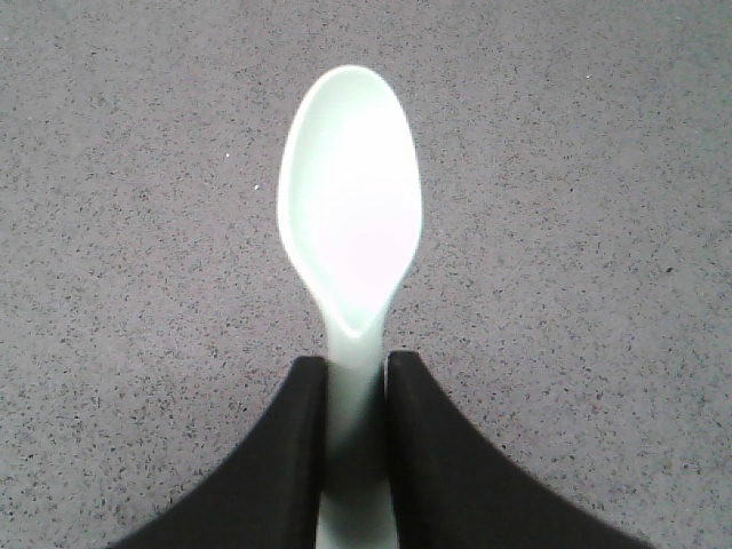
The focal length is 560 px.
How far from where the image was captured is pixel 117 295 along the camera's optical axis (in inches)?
15.12

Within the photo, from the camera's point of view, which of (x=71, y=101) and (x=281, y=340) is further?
(x=71, y=101)

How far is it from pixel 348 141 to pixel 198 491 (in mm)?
84

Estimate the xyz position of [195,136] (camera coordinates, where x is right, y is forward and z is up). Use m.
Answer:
(-0.127, 0.454, 0.091)

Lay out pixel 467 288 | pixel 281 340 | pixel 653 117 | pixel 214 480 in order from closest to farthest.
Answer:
1. pixel 214 480
2. pixel 281 340
3. pixel 467 288
4. pixel 653 117

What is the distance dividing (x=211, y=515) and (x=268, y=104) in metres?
0.44

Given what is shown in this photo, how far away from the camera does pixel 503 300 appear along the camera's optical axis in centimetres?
39.8

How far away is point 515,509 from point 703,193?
472mm

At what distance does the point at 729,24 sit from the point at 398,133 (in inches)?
23.08

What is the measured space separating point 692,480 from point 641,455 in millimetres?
32

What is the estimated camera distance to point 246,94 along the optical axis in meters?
0.48

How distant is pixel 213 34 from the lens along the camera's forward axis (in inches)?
20.10

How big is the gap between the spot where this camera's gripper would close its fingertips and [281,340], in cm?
26.1

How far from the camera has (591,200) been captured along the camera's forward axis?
1.457 ft

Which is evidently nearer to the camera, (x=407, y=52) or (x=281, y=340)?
(x=281, y=340)

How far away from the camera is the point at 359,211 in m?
0.13

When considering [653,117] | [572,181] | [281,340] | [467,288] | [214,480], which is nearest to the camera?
[214,480]

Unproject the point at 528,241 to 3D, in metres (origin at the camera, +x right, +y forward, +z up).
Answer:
(0.131, 0.423, 0.006)

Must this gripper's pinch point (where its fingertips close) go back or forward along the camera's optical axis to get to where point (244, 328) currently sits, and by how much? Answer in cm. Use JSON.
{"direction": "forward", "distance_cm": 25.7}

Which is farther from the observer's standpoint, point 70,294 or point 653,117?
point 653,117

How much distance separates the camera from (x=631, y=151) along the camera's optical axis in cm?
47.0

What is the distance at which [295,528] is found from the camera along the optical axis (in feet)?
0.21

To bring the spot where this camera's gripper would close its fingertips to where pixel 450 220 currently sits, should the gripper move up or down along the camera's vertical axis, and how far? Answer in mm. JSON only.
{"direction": "up", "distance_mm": 53}

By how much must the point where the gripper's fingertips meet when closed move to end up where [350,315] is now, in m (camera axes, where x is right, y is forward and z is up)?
(-0.001, 0.005, 0.016)

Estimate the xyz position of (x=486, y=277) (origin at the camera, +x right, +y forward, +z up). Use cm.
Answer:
(9.6, 40.7, -2.0)

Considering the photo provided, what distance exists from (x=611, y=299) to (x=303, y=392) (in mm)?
361

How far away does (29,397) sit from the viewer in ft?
1.15
